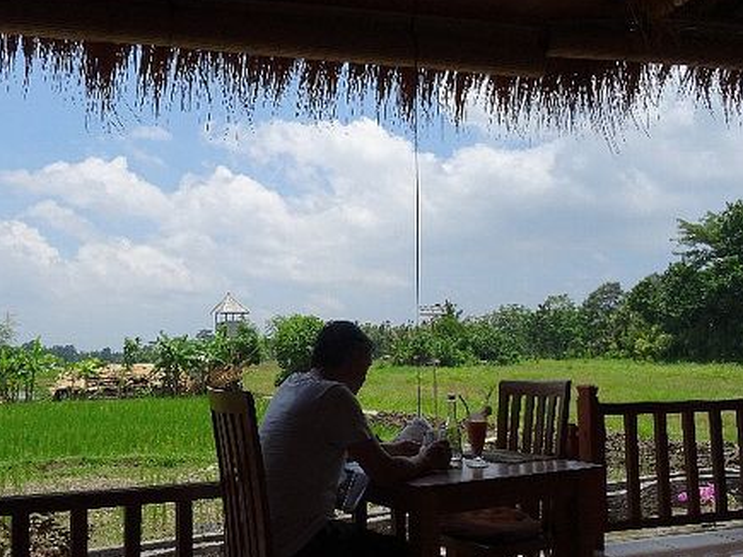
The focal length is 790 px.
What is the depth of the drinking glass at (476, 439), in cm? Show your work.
Opposite edges: (476, 418), (476, 466)
True size ≈ 15.1 cm
Size in pixels = 466 - 418 = 48 px
Depth = focal length × true size / size in pixels = 790 × 15.1 / 48 = 248.5 cm
